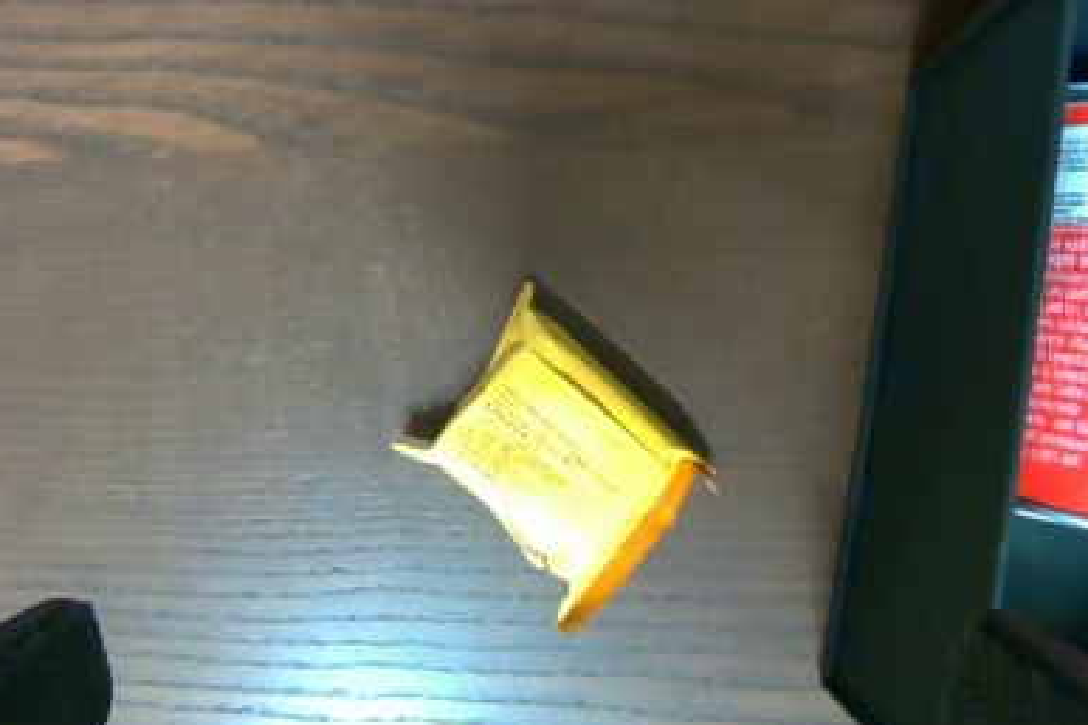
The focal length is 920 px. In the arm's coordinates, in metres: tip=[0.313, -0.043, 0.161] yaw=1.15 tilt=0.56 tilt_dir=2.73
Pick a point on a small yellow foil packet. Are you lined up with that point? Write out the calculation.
Small yellow foil packet: at (553, 444)
Spot straight below the gripper: (520, 516)
Offset right in the picture ≈ 0.008 m
Offset up in the picture ≈ 0.019 m
Picture right, in the arm's axes = (cos(yaw), sin(yaw)) = (cos(1.15), sin(1.15)) = (0.408, 0.913)
Picture up, in the arm's axes = (-sin(yaw), cos(yaw)) = (-0.913, 0.408)
Move = offset right × picture right + offset up × picture up = 0.008 × (0.408, 0.913) + 0.019 × (-0.913, 0.408) = (-0.014, 0.015) m
Goal = tip + move = (0.313, -0.043) + (-0.014, 0.015) = (0.299, -0.028) m
Length of the move = √((-0.014)² + 0.015²) = 0.021 m
Lined up (within 0.02 m)? 0.021 ≥ 0.02, so no
